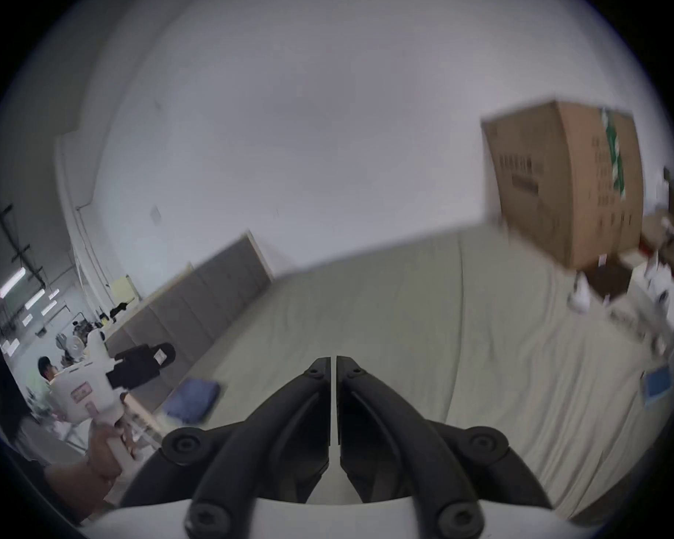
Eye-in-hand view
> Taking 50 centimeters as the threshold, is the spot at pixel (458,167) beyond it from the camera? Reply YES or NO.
YES.
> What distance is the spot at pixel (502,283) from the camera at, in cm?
Roughly 50.3 centimeters.
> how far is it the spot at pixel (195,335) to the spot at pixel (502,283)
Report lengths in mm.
That's roughly 1245 millimeters.
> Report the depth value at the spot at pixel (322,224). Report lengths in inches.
Around 47.0 inches.
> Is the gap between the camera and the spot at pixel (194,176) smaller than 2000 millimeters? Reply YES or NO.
YES.
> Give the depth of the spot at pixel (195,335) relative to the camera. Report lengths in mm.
Looks like 813 millimeters.
